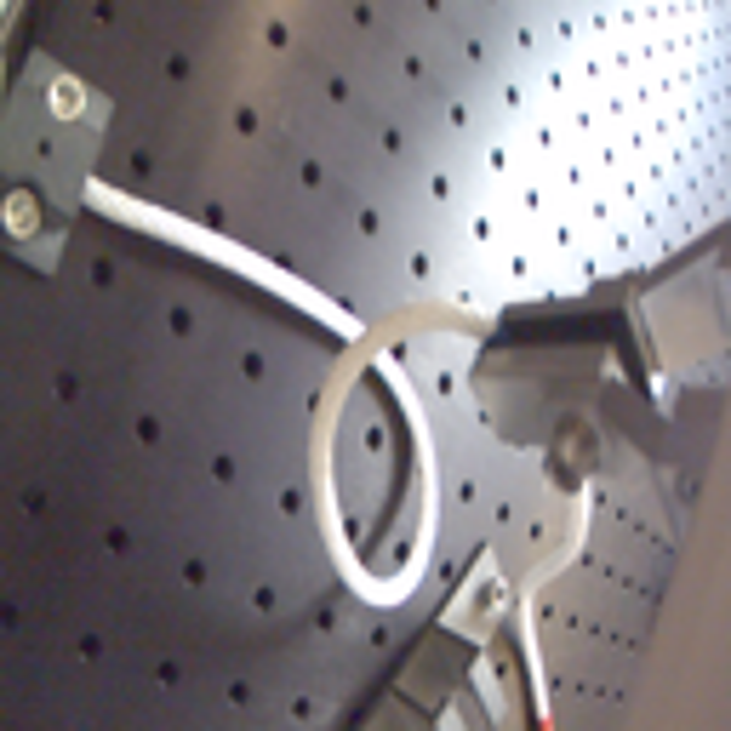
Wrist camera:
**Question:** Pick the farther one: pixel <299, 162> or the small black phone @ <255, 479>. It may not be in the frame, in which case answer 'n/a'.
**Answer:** n/a

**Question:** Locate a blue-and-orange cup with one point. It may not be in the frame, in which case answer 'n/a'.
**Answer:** n/a

